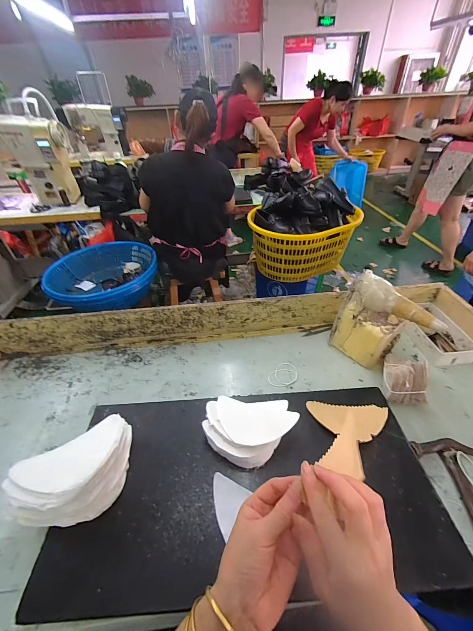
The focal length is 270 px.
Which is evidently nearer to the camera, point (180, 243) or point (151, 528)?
point (151, 528)

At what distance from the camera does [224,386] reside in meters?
0.61

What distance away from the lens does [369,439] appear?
0.47 m

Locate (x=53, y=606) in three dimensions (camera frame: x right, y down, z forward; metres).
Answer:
(-0.235, 0.372, 0.340)

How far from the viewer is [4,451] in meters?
0.52

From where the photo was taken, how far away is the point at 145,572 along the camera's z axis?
14.12 inches

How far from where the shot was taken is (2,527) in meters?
0.42

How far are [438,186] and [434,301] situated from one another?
6.082 ft

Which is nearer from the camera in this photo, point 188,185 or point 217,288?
point 188,185

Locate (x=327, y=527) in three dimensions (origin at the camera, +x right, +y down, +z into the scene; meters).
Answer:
(0.079, 0.183, 0.230)

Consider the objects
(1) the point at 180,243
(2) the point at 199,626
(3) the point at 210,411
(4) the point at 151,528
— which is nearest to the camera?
(2) the point at 199,626

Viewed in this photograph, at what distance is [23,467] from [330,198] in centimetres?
141.5

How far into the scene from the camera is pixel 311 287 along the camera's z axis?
186.6 centimetres

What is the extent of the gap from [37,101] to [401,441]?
6.652 ft

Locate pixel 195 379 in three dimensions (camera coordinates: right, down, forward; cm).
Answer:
(-9.9, 15.4, 63.5)

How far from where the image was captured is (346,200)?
1357mm

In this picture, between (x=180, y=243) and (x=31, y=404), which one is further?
(x=180, y=243)

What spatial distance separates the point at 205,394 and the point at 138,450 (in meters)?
0.17

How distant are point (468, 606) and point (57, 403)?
830 mm

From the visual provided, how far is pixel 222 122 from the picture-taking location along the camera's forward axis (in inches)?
78.83

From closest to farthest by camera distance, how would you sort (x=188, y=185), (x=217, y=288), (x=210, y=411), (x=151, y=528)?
(x=151, y=528)
(x=210, y=411)
(x=188, y=185)
(x=217, y=288)

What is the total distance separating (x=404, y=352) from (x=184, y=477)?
0.59 m

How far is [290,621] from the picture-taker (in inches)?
15.95
